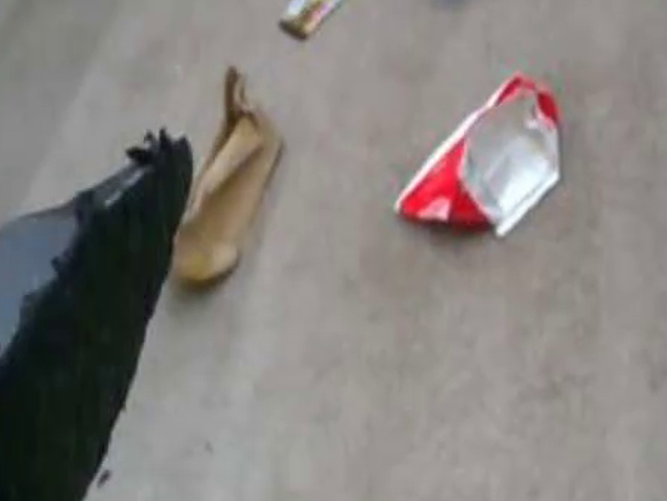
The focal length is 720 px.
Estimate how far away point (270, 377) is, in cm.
58.2
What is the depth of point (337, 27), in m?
0.846
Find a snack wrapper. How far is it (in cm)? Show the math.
Pixel: (500, 162)
Opposite edges: (440, 223), (556, 106)
Apparent size = √((556 - 440)² + (223 - 106)²) = 165 px
Real size ≈ 13.8 cm
Distance from the camera = focal length · real size / apparent size = 720 · 13.8 / 165 = 60.2 cm
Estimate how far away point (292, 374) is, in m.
0.579
